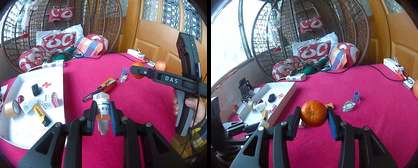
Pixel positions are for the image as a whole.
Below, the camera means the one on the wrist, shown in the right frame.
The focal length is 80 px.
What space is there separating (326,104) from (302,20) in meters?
0.953

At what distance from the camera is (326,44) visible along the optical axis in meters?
0.723

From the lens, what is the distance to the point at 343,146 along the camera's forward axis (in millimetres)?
47

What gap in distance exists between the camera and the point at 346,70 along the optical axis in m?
0.388

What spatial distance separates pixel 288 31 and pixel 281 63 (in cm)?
50.0

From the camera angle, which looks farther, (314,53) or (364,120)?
(314,53)

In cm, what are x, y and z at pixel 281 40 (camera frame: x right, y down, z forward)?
(-36.8, -51.9, 72.6)

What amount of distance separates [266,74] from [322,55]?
0.527 m

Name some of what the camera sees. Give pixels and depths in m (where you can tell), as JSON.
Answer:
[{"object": "orange mandarin", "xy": [313, 114], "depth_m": 0.099}, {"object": "cartoon charm", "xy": [348, 105], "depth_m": 0.202}, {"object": "blue binder clip", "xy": [356, 96], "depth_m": 0.212}, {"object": "white power bank", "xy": [392, 65]}, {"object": "power strip", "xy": [296, 77], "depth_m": 0.424}]

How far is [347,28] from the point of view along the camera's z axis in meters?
0.554

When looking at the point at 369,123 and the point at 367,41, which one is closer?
the point at 369,123

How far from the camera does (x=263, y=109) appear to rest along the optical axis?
0.956ft

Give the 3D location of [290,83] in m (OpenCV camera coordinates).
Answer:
(-0.115, -0.017, 0.374)

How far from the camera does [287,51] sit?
81.5 centimetres

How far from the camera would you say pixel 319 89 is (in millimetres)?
324

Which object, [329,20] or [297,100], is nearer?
[297,100]

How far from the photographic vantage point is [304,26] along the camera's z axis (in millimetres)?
696

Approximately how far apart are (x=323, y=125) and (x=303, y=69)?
46.3cm
